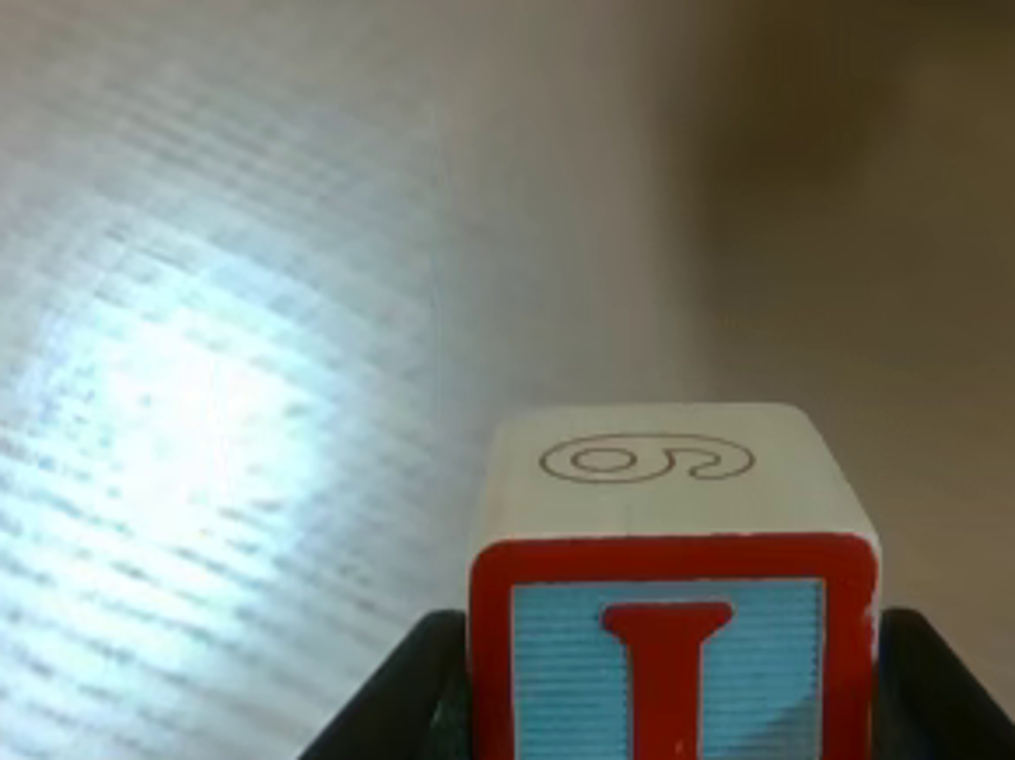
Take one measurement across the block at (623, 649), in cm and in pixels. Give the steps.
Physical span ≈ 2.9 cm
Edge pixels: (470, 652), (872, 645)
Apparent span = √((872 − 470)² + (652 − 645)²) = 402 px
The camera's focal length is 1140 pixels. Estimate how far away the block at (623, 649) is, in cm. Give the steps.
Distance from the camera = focal length × physical span ÷ apparent span = 1140 × 2.9 ÷ 402 = 8.2 cm
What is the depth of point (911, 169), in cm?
16.5
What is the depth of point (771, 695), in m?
0.08
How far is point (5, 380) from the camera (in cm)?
16.2
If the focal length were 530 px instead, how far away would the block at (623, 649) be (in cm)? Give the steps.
Distance from the camera = focal length × physical span ÷ apparent span = 530 × 2.9 ÷ 402 = 3.8 cm
